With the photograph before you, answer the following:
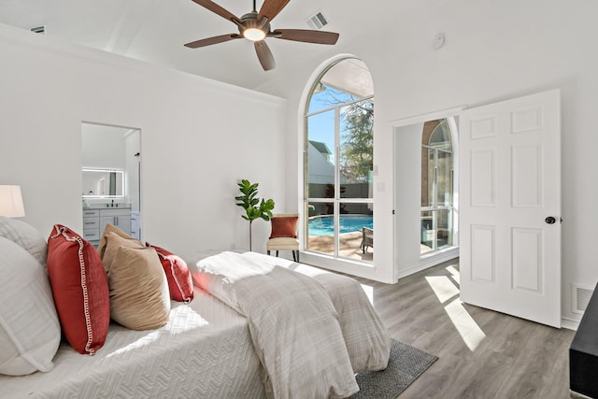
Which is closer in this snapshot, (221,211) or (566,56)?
(566,56)

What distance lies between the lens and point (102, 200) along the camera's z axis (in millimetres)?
5754

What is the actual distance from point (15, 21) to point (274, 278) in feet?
15.5

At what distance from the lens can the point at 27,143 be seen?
3.20 m

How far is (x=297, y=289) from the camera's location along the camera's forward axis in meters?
1.61

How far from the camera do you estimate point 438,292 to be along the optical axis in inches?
140

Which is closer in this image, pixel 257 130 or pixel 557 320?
pixel 557 320

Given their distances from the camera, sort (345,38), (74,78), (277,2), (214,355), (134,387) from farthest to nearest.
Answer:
(345,38)
(74,78)
(277,2)
(214,355)
(134,387)

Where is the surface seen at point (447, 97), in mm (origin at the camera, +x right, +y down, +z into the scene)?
(1656, -1139, 3408)

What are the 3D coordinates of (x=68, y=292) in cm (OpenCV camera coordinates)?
(-89, 36, 117)

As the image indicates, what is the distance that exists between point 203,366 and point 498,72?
11.7 ft

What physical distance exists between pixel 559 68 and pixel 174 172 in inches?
172

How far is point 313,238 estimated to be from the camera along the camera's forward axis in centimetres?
530

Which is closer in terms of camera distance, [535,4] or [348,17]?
[535,4]

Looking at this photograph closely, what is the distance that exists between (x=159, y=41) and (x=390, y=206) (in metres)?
4.17

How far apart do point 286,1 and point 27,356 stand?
8.37 feet

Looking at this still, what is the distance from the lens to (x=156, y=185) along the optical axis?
405cm

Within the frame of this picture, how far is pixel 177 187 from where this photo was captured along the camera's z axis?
4246 mm

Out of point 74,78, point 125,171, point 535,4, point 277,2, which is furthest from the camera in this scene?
point 125,171

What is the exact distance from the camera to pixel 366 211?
446 centimetres

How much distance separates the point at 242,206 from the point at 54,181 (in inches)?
93.0

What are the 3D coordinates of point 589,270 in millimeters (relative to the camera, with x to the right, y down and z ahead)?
(2443, 598, 2566)

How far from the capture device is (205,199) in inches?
178
